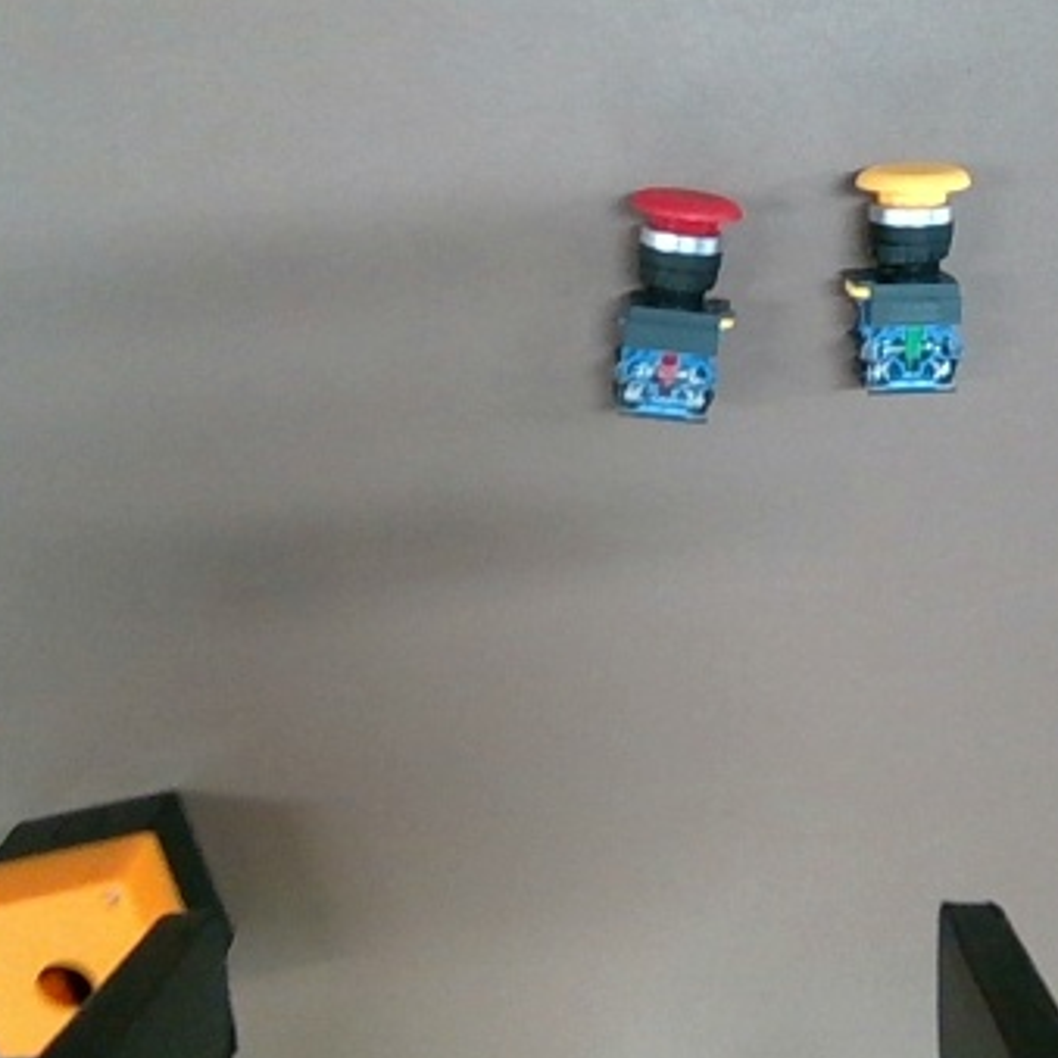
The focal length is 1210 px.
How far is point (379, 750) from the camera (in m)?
0.493
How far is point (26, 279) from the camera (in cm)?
42.7
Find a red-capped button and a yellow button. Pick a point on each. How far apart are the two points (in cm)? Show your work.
Red-capped button: at (678, 210), depth ~ 40.7 cm
Yellow button: at (900, 185), depth ~ 40.7 cm
Difference across the image ~ 7.5 cm
Depth difference = 40.7 - 40.7 = 0.0 cm
Distance = sqrt(difference across the image**2 + depth difference**2) = sqrt(7.5**2 + 0.0**2) = 7.5 cm
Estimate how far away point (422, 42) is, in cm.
41.1
